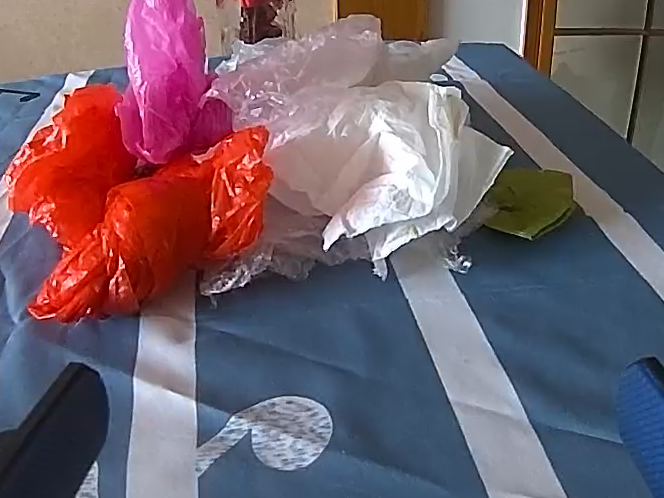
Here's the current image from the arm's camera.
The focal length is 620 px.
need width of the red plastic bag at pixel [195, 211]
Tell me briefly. Probably around 51mm.
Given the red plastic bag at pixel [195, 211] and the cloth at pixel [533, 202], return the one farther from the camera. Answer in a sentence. The cloth sits farther back.
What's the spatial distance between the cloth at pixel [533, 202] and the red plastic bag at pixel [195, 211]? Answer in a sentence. My estimate is 193mm.
